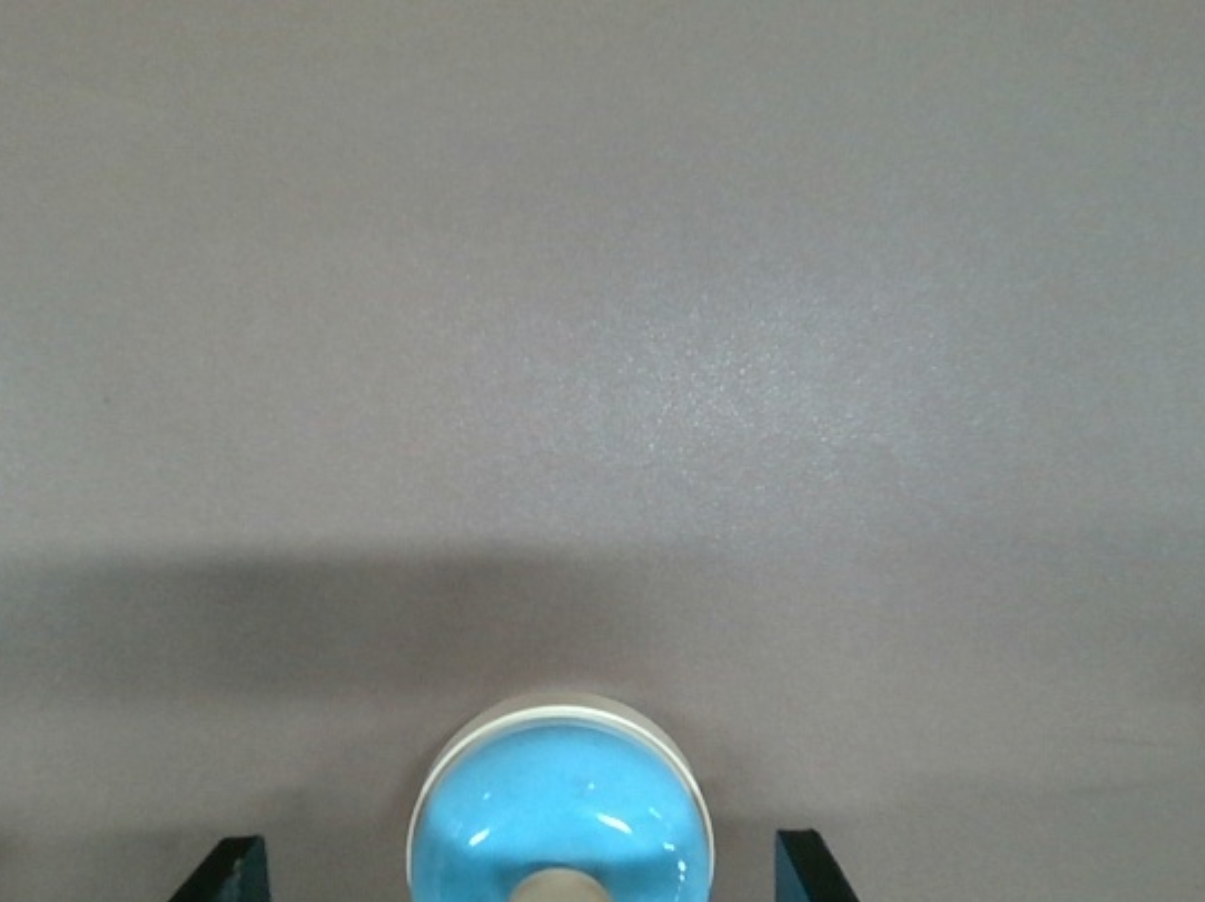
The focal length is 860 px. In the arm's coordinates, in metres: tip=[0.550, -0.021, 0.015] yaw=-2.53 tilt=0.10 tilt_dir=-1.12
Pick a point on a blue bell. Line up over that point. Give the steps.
Blue bell: at (556, 829)
Where the gripper would land: (522, 849)
Offset right in the image ≈ 0.007 m
Offset up in the image ≈ 0.011 m
Image right, in the arm's axes = (cos(yaw), sin(yaw)) = (cos(-2.53), sin(-2.53)) = (-0.819, -0.574)
Image up, in the arm's axes = (-sin(yaw), cos(yaw)) = (0.574, -0.819)
Move = offset right × image right + offset up × image up = 0.007 × (-0.819, -0.574) + 0.011 × (0.574, -0.819) = (0.001, -0.013) m
Target = tip + move = (0.550, -0.021) + (0.001, -0.013) = (0.551, -0.034) m
Distance to move = √(0.001² + (-0.013)²) = 0.013 m
Lined up before the move (within 0.02 m)? 0.013 < 0.02, so yes
